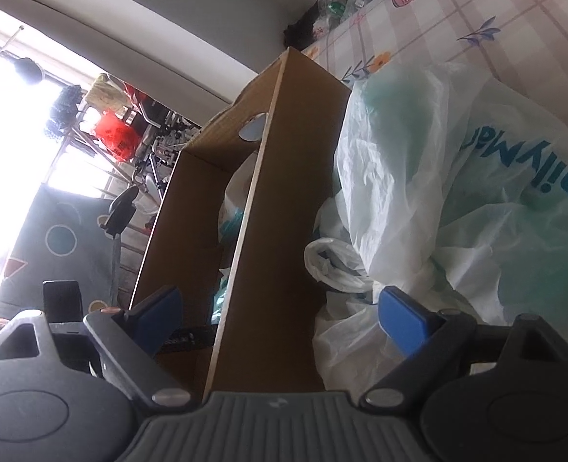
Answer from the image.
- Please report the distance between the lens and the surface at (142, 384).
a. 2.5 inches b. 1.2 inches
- a.
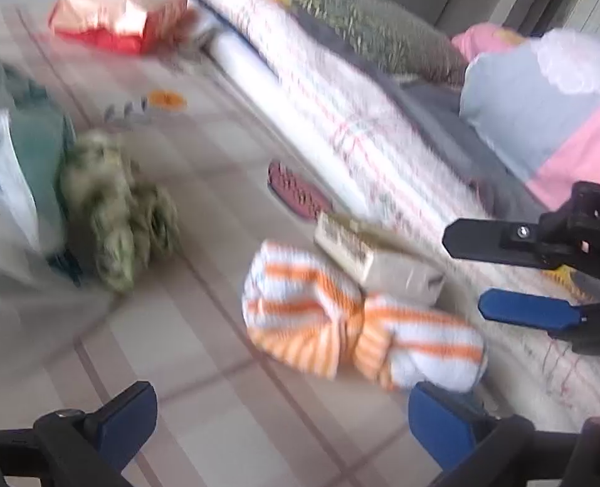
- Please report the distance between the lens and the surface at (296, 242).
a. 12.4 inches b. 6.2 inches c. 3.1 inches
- a.
